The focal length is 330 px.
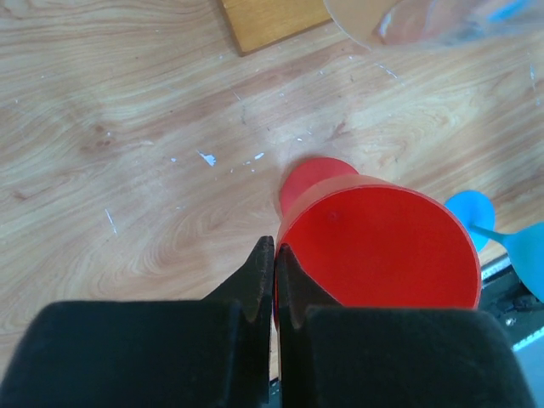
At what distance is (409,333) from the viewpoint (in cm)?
3.3

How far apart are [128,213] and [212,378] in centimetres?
26.6

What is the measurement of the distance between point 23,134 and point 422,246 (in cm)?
27.9

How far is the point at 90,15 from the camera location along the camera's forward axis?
236 mm

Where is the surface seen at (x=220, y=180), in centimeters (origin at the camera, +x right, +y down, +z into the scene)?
(-4.8, -2.2, 28.2)

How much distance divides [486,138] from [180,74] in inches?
11.87

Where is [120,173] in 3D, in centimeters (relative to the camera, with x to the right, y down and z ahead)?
(-12.5, -2.6, 26.2)

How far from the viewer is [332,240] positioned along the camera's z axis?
17.6cm

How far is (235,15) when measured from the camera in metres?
0.240

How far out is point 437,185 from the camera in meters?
0.333

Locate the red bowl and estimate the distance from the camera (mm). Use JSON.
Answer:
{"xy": [382, 246], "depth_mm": 166}

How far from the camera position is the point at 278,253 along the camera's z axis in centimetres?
12.5

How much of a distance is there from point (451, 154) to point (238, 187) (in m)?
0.215

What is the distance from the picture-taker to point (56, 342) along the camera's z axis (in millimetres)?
32

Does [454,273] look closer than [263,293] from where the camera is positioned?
No

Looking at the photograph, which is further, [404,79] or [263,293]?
[404,79]

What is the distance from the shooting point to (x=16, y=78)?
234mm

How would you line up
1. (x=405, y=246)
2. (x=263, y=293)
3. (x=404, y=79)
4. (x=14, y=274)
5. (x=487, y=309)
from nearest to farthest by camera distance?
(x=263, y=293)
(x=405, y=246)
(x=14, y=274)
(x=404, y=79)
(x=487, y=309)
